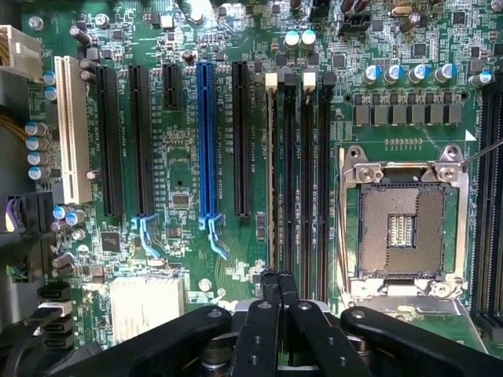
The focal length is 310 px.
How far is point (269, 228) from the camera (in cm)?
19.0
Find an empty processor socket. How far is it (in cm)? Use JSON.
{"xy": [402, 230], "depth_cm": 18.6}
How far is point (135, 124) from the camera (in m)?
0.183
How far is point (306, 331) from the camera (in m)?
0.092
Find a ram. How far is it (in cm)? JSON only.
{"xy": [271, 173], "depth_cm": 18.4}
